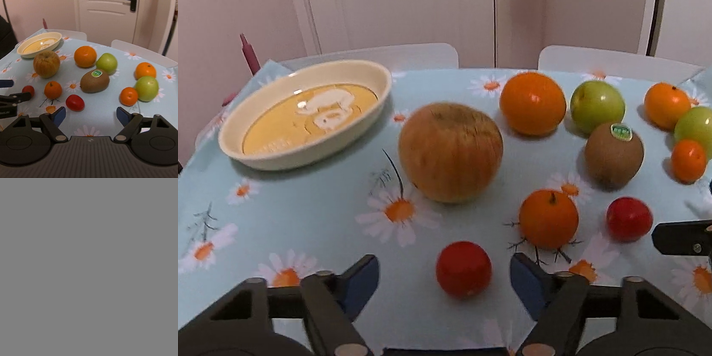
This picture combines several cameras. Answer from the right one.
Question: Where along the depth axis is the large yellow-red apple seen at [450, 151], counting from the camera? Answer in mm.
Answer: About 188 mm

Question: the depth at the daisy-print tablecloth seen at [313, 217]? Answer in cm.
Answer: About 23.1 cm

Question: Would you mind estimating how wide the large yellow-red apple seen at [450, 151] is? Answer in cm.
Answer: About 6.9 cm

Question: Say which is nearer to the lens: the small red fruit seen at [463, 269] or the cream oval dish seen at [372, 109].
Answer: The small red fruit

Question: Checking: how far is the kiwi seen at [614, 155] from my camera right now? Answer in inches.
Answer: About 8.4 in

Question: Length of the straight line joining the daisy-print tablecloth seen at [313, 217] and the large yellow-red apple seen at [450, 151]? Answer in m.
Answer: About 0.122 m

